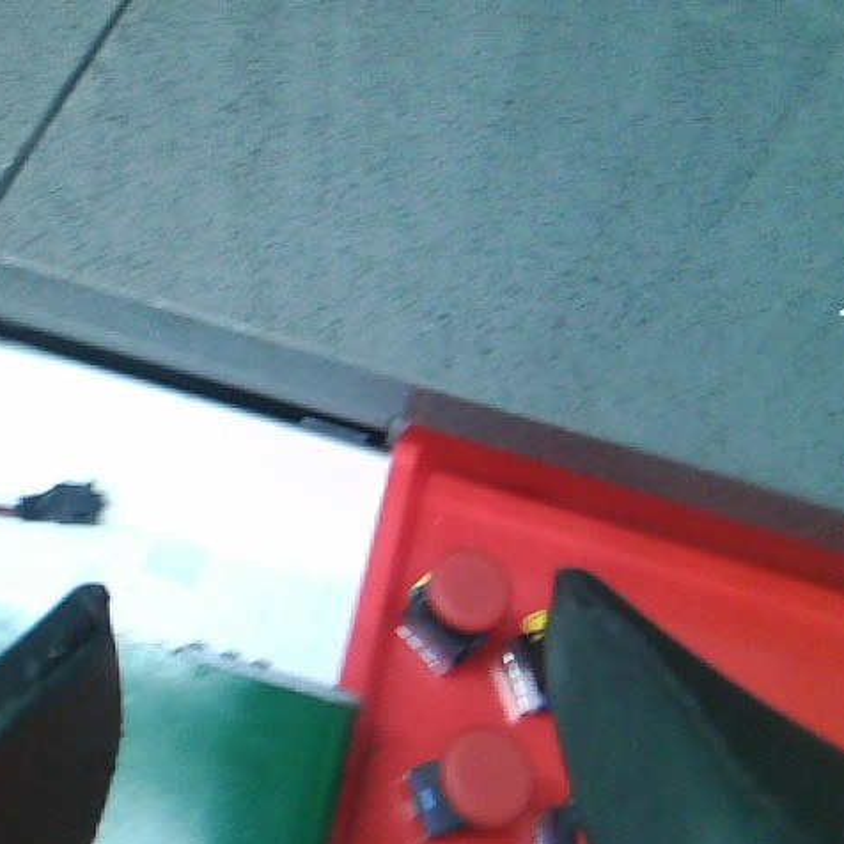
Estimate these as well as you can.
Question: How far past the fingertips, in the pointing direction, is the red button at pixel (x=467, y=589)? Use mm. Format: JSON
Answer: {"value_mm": 235}

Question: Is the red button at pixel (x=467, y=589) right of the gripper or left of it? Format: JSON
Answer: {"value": "right"}

